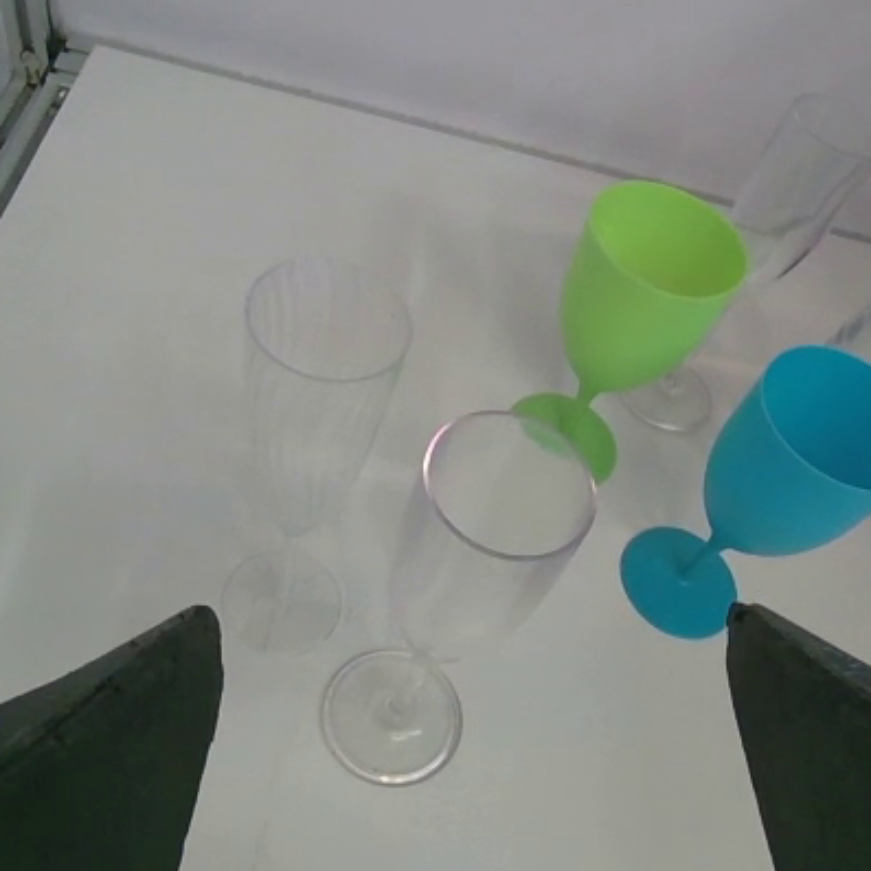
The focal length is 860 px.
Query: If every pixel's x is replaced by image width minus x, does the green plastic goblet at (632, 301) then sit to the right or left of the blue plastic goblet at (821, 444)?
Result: right
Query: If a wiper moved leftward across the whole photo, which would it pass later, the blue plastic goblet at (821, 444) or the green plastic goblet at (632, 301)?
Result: the green plastic goblet
